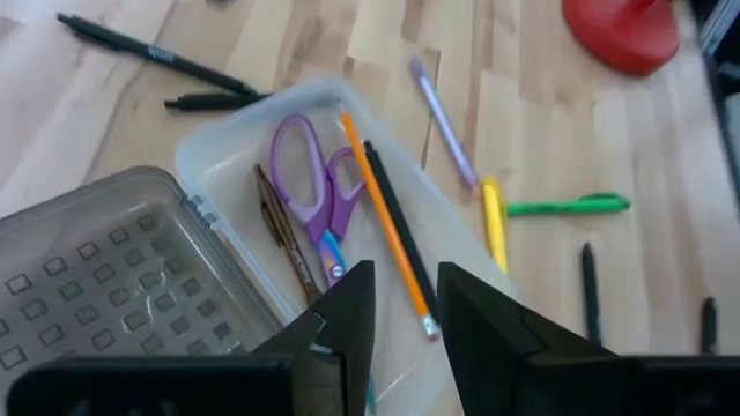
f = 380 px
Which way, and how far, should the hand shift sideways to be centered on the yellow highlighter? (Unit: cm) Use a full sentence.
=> To line the gripper up with the yellow highlighter, it needs to move 8.9 centimetres right.
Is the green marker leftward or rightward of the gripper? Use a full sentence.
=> Measured against the claw, the green marker lies right.
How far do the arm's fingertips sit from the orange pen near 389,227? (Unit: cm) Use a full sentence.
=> From the fingertips, the distance to the orange pen near 389,227 comes to 16.4 centimetres.
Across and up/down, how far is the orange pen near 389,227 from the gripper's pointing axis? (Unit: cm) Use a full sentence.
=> The sideways and vertical offset from the gripper's axis to the orange pen near 389,227 is 0.1 centimetres right and 4.8 centimetres down.
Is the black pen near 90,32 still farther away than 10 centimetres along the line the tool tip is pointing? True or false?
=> true
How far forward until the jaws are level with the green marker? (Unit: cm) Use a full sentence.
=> The green marker lies ahead of the gripper tips, along the gripper axis, by 22.6 centimetres.
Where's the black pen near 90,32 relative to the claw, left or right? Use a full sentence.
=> Aligning the TCP with the black pen near 90,32 requires a shift to the left.
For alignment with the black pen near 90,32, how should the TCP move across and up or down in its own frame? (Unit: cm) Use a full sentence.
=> The sideways and vertical offset from the gripper's axis to the black pen near 90,32 is 21.3 centimetres left and 8.6 centimetres up.
